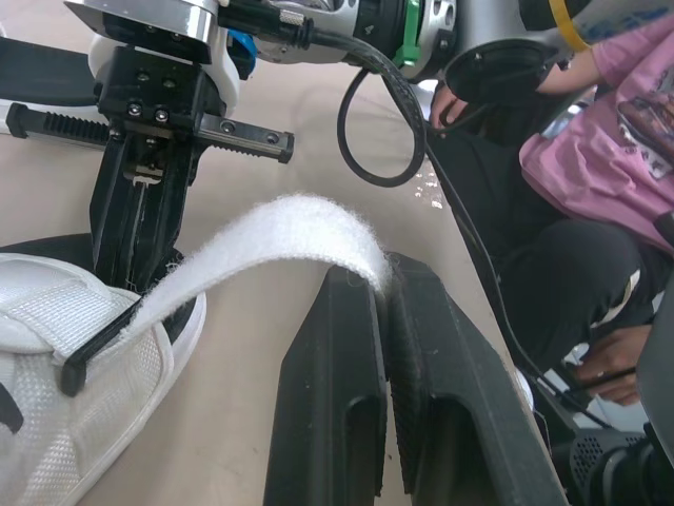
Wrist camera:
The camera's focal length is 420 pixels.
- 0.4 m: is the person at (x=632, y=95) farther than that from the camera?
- Yes.
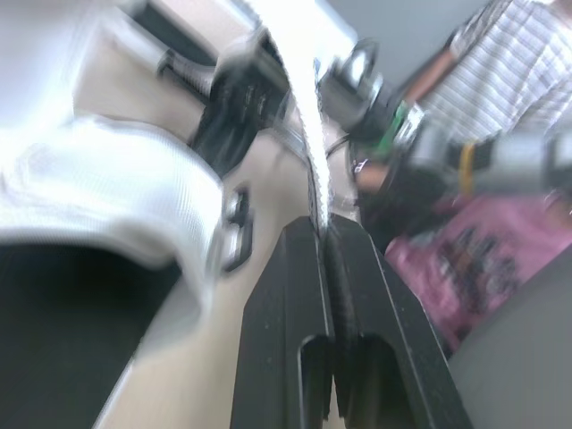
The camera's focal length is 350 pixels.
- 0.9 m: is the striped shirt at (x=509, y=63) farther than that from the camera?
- Yes.
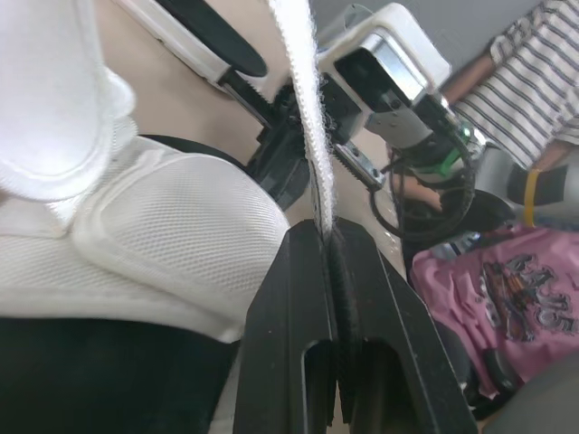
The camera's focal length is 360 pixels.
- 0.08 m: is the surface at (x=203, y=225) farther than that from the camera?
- Yes.
